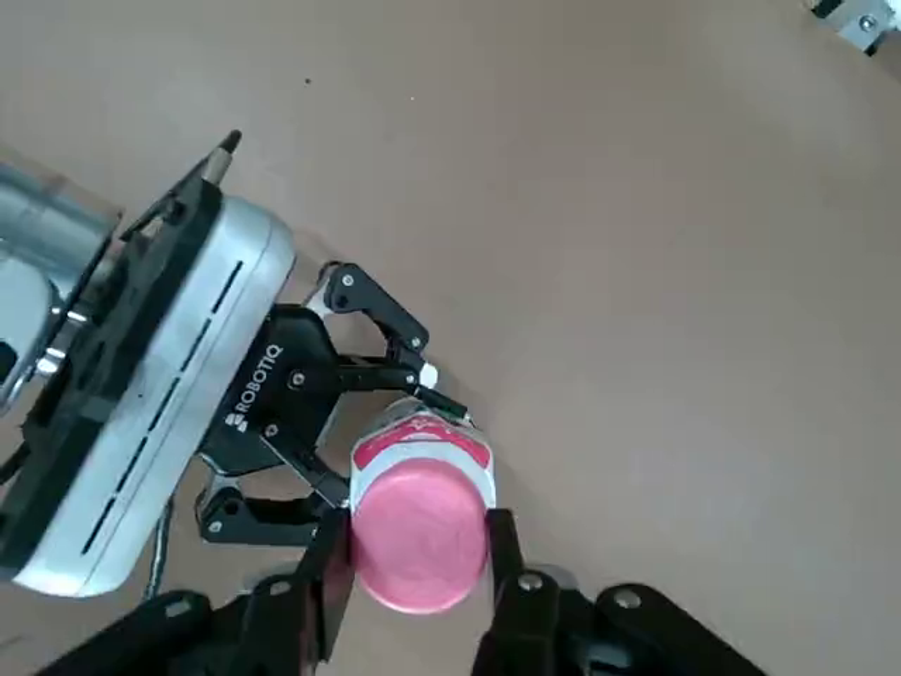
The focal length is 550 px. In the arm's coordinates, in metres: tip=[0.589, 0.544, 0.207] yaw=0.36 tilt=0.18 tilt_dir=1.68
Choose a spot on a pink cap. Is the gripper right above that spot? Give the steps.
Pink cap: at (417, 534)
Where the gripper would land: (422, 531)
Error right in the picture ≈ -0.002 m
Error up in the picture ≈ 0.004 m
Picture right, in the arm's axes = (cos(yaw), sin(yaw)) = (cos(0.36), sin(0.36)) = (0.936, 0.352)
Picture up, in the arm's axes = (-sin(yaw), cos(yaw)) = (-0.352, 0.936)
Move = error right · picture right + error up · picture up = -0.002 · (0.936, 0.352) + 0.004 · (-0.352, 0.936) = (-0.003, 0.003) m
New position = tip + move = (0.589, 0.544) + (-0.003, 0.003) = (0.586, 0.547) m
Length of the move = √((-0.003)² + 0.003²) = 0.004 m
Lined up (within 0.02 m)? 0.004 < 0.02, so yes
